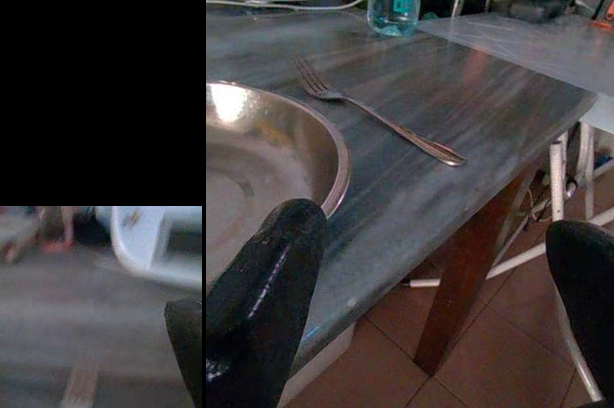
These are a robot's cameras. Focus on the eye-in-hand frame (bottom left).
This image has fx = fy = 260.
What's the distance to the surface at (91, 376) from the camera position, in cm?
24.0 centimeters.
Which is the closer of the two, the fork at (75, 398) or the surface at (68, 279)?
The fork at (75, 398).
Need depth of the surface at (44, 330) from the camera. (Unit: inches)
11.7 inches.
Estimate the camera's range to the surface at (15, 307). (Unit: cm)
33.8 centimeters.
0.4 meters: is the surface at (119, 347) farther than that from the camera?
No.
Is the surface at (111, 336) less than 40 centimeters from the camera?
Yes.
